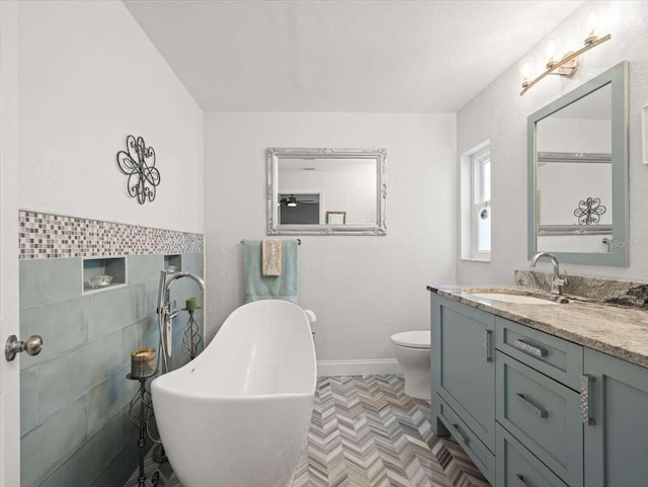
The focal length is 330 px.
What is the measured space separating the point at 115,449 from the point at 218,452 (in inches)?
30.0

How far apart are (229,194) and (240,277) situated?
741mm

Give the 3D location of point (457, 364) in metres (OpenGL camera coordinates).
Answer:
(0.69, -0.63, -1.68)

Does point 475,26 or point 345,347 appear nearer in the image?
point 475,26

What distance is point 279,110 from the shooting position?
2.88 meters

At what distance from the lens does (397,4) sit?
64.2 inches

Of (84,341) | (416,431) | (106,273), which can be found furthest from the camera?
(416,431)

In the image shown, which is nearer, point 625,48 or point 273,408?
point 273,408

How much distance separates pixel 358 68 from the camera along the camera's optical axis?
2.20 meters

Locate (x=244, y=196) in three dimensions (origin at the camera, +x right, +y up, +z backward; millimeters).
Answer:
(-703, 412, -2887)

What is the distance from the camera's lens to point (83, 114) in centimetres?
129

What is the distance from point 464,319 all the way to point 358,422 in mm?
1057

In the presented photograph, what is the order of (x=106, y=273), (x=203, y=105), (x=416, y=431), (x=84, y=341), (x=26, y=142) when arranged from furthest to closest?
(x=203, y=105)
(x=416, y=431)
(x=106, y=273)
(x=84, y=341)
(x=26, y=142)

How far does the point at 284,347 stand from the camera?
240 centimetres

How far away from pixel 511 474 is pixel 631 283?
36.0 inches

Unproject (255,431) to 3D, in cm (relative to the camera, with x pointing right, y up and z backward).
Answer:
(-23, -62, -108)

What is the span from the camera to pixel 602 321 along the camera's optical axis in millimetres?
1082

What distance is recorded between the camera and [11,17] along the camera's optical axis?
84 centimetres

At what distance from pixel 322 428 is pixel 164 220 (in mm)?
1655

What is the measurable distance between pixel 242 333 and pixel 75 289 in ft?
4.11

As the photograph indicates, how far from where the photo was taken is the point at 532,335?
112cm

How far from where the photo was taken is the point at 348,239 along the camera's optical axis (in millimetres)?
2924
